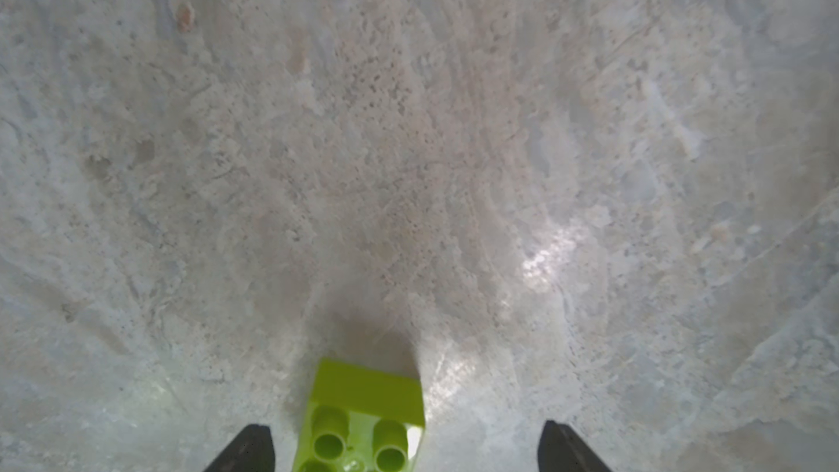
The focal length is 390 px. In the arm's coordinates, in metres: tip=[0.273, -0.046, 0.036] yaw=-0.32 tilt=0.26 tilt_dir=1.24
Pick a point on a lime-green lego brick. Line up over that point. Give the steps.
Lime-green lego brick: pixel (364, 413)
Going straight down, the gripper lands at: (405, 385)
Error right in the picture ≈ -0.011 m
Error up in the picture ≈ -0.004 m
Picture right, in the arm's axes = (cos(yaw), sin(yaw)) = (cos(-0.32), sin(-0.32)) = (0.949, -0.315)
Picture up, in the arm's axes = (-sin(yaw), cos(yaw)) = (0.315, 0.949)
Move = error right × picture right + error up × picture up = -0.011 × (0.949, -0.315) + (-0.004) × (0.315, 0.949) = (-0.012, 0.000) m
Target = tip + move = (0.273, -0.046) + (-0.012, 0.000) = (0.261, -0.046) m
Length of the move = √((-0.012)² + 0.000²) = 0.012 m
Lined up before moving (within 0.02 m)? 0.012 < 0.02, so yes
